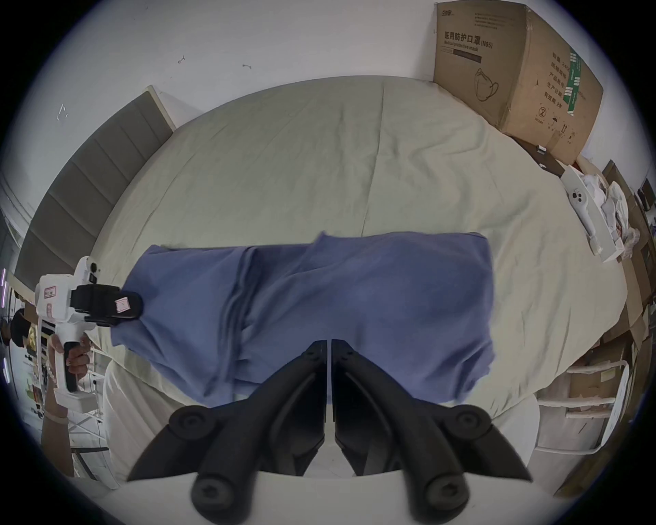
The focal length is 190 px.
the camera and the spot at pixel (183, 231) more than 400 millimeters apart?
No.

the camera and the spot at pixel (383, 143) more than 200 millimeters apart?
Yes.

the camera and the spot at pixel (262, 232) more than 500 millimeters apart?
No.

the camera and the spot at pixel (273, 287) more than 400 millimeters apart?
No.

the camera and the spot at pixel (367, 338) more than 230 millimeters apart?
No.

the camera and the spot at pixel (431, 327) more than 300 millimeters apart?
No.

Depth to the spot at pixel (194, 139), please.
489 millimeters.

